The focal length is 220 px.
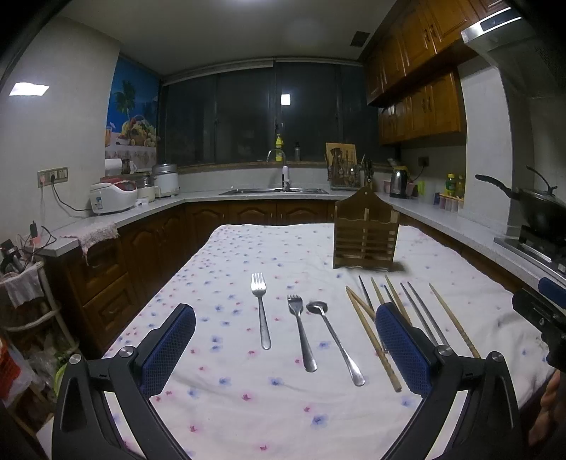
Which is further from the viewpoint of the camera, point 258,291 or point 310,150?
point 310,150

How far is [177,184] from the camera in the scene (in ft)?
5.70

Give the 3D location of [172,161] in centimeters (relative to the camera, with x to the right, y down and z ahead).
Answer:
(-124.7, -89.6, 206.9)

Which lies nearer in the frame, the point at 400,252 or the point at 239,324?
the point at 239,324

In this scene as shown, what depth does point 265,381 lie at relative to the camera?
210 mm

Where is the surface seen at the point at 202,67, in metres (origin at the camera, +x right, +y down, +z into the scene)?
(-0.917, -1.940, 1.695)

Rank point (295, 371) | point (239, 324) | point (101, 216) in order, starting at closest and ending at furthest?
1. point (295, 371)
2. point (239, 324)
3. point (101, 216)

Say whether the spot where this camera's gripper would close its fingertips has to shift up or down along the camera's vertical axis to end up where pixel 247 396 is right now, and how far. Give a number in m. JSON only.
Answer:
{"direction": "down", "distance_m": 0.128}

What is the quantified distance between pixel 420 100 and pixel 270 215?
1382mm

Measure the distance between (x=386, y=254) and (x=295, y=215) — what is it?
1.09 meters

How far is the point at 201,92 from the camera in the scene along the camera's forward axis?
1844mm

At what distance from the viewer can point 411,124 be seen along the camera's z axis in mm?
1241

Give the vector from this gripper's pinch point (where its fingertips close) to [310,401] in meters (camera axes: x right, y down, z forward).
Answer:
(0.025, 0.129, 0.052)

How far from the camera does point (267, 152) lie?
80.07 inches

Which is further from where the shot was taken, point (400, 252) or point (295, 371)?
point (400, 252)

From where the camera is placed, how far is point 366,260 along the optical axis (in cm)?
47.8

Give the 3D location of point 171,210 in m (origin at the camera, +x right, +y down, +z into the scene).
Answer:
(-0.784, -0.227, 1.351)

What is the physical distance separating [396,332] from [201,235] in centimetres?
164.1

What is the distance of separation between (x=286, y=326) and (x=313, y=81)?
236.3 centimetres

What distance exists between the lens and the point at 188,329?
94 mm

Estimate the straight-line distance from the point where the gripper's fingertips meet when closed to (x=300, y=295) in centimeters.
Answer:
26.6

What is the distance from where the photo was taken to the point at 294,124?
1.96 meters

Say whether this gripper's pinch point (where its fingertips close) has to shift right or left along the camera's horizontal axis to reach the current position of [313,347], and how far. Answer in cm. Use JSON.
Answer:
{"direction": "right", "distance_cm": 3.6}

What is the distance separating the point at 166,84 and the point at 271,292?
2.71 m

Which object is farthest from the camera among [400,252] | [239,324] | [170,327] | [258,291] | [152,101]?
[152,101]

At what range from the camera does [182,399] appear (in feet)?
0.56

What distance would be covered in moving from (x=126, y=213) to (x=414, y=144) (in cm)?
219.0
